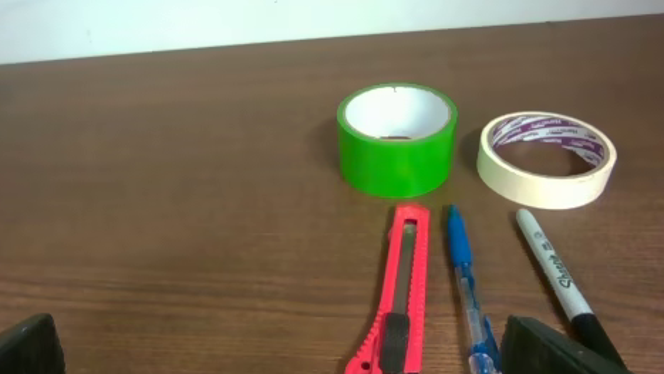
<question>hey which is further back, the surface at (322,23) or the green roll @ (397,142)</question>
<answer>surface at (322,23)</answer>
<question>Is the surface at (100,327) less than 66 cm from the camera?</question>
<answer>Yes.</answer>
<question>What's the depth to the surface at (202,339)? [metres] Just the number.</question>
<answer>0.272</answer>
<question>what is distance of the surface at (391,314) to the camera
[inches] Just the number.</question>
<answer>10.6</answer>
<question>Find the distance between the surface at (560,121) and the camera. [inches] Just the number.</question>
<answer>15.1</answer>
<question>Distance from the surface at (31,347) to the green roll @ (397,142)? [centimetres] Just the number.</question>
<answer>27.3</answer>
